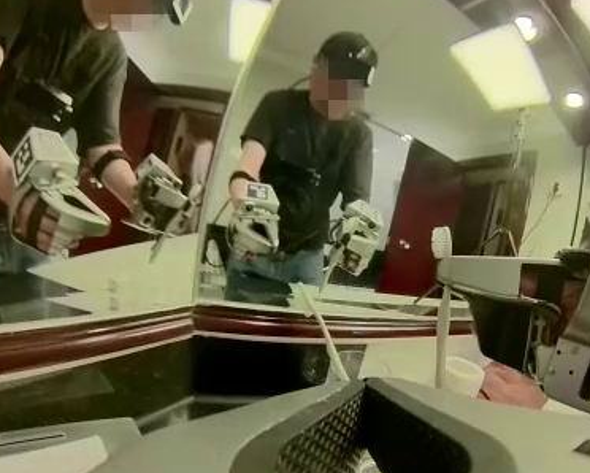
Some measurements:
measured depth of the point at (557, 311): 9.9cm
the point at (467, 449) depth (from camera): 3.7cm
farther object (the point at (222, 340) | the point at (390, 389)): The point at (222, 340)
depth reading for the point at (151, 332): 22.8cm
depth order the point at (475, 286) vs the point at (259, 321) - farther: The point at (259, 321)
